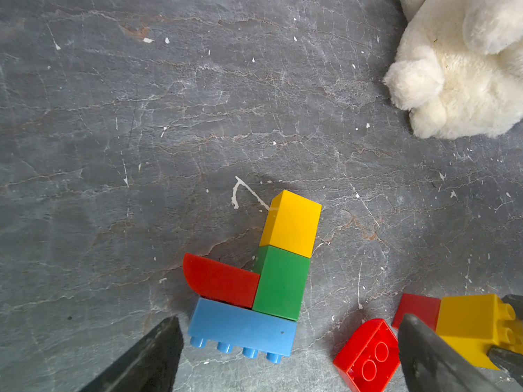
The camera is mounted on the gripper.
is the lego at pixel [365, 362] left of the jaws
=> no
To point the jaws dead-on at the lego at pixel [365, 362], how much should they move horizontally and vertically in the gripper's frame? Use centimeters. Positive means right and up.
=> 5.6, -9.0
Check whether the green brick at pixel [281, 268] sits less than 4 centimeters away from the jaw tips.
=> no
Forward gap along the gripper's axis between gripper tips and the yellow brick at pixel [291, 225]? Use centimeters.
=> 7.7
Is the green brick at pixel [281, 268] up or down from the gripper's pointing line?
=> down
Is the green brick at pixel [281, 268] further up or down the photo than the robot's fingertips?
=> up
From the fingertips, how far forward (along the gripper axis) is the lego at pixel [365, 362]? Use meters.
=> 0.041
